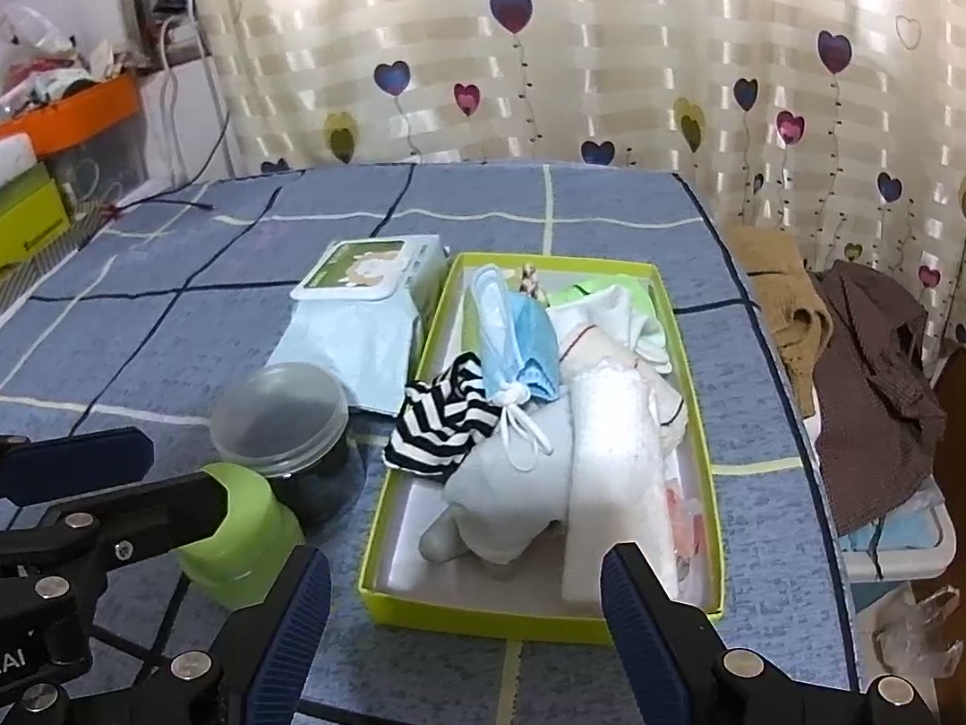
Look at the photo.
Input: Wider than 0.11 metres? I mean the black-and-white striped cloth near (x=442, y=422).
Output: No
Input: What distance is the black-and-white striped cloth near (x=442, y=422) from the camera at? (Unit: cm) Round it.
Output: About 26 centimetres
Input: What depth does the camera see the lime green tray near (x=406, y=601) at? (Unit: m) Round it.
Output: About 0.22 metres
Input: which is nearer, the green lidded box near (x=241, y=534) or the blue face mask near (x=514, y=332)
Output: The green lidded box
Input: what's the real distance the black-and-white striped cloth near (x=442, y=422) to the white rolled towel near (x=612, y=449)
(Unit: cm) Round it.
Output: About 8 centimetres
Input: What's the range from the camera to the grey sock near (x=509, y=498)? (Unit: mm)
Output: About 231 millimetres
